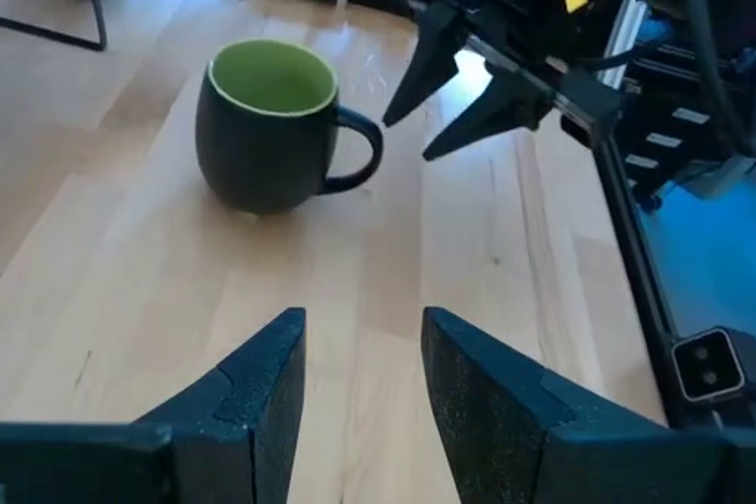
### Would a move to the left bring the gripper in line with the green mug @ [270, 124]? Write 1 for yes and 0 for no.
1

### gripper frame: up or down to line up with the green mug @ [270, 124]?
It's up in the gripper's frame.

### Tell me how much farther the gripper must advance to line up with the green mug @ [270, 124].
Around 20.1 cm to go.

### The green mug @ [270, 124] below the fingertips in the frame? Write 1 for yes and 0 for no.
0.

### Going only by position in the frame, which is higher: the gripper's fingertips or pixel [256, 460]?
The gripper's fingertips are higher in the frame.

